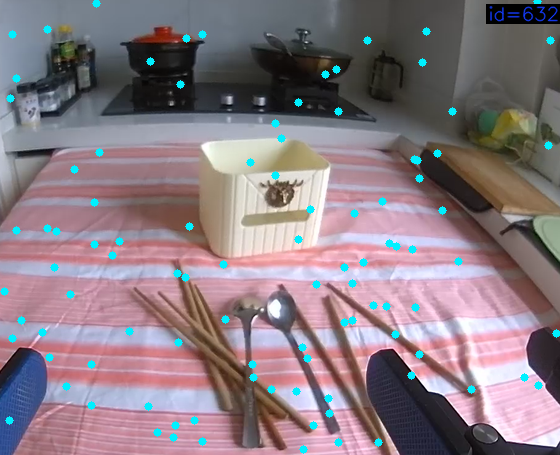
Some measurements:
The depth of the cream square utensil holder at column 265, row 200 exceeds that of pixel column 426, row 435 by 40.3 cm.
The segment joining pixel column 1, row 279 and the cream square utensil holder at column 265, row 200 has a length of 36.5 cm.
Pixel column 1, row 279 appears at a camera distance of 39.7 cm.
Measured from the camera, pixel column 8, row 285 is 39.3 cm away.
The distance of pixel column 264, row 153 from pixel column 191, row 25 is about 92.7 cm.
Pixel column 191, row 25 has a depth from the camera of 121.6 cm.
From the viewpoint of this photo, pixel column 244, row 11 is 122.9 cm away.
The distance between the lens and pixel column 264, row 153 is 58.1 cm.
